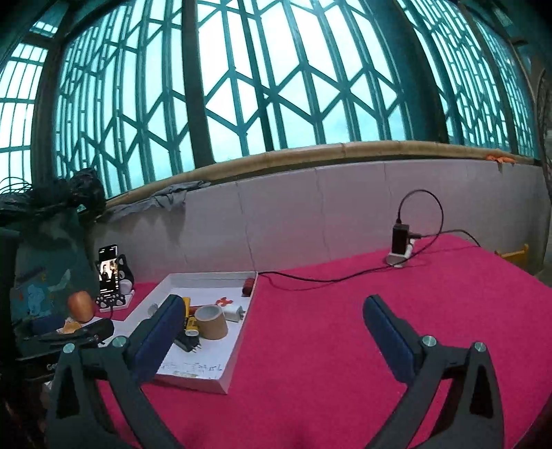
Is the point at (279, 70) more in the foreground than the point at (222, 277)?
No

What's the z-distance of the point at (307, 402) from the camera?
Around 19.7 cm

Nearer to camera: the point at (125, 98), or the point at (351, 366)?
The point at (351, 366)

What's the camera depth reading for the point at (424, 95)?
Around 55.6 cm

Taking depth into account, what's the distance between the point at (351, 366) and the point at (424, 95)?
Around 94.9 cm

